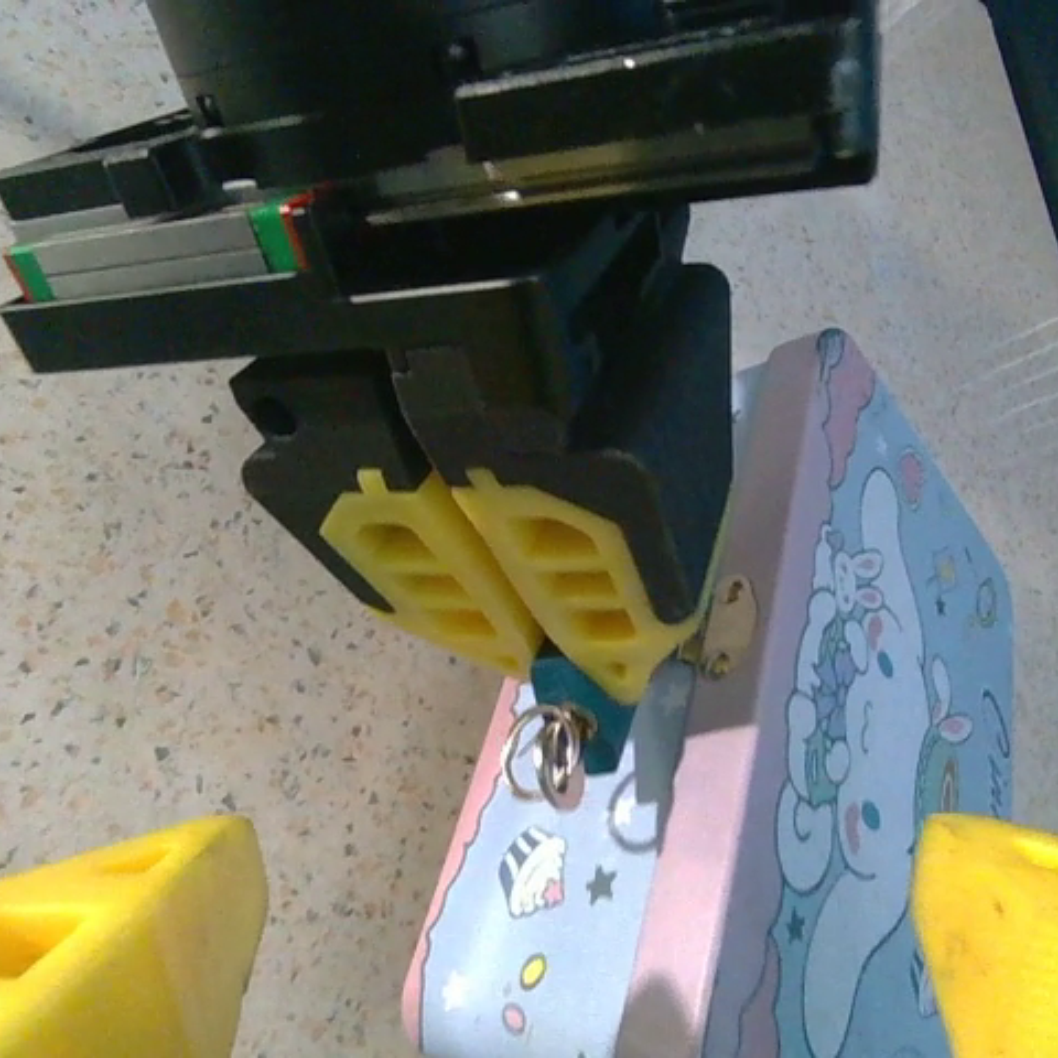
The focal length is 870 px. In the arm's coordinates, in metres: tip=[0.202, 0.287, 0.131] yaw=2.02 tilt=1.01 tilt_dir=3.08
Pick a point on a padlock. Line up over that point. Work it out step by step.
Padlock: at (583, 673)
Going straight down, the gripper lands at: (231, 868)
Offset right in the image: about 0.025 m
Offset up in the image: about 0.029 m
Image right, in the arm's axes = (cos(yaw), sin(yaw)) = (cos(2.02), sin(2.02)) = (-0.434, 0.901)
Image up, in the arm's axes = (-sin(yaw), cos(yaw)) = (-0.901, -0.434)
Move = offset right * image right + offset up * image up = 0.025 * (-0.434, 0.901) + 0.029 * (-0.901, -0.434) = (-0.037, 0.010) m
Goal = tip + move = (0.202, 0.287) + (-0.037, 0.010) = (0.165, 0.297) m
Length of the move = sqrt((-0.037)^2 + 0.010^2) = 0.038 m
Lined up before the move (within 0.02 m)? 0.038 >= 0.02, so no
